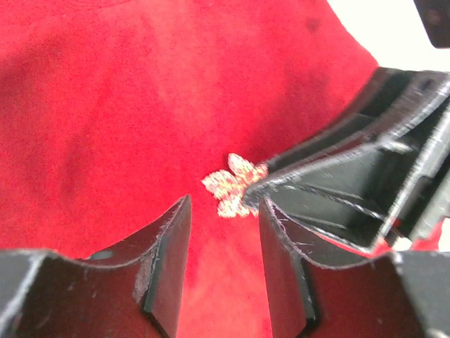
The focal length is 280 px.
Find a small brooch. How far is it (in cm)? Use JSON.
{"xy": [227, 186], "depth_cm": 19.1}
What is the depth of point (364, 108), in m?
0.173
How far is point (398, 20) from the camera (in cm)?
27.9
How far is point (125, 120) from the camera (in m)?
0.165
